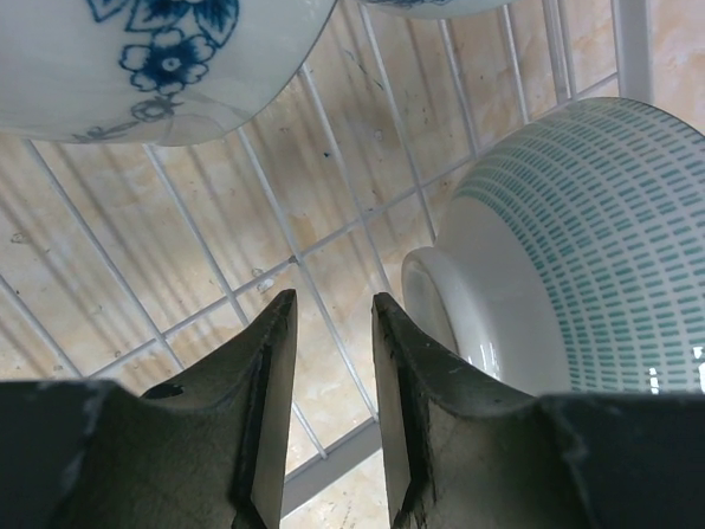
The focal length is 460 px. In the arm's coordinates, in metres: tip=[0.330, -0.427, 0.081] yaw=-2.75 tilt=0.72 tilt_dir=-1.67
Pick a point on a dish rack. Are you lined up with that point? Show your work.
Dish rack: at (335, 458)
Where the gripper would land if lowered vertically: (281, 255)
Gap right in the image ≈ 0.008 m
Gap up in the image ≈ -0.077 m
Image right, in the arm's axes = (cos(yaw), sin(yaw)) = (cos(-2.75), sin(-2.75)) = (-0.924, -0.382)
Image up, in the arm's axes = (-sin(yaw), cos(yaw)) = (0.382, -0.924)
Move = gap right × image right + gap up × image up = 0.008 × (-0.924, -0.382) + (-0.077) × (0.382, -0.924) = (-0.037, 0.068) m
Goal = tip + move = (0.330, -0.427) + (-0.037, 0.068) = (0.293, -0.359) m
Distance to move = √((-0.037)² + 0.068²) = 0.077 m
Lined up (within 0.02 m)? 0.077 ≥ 0.02, so no
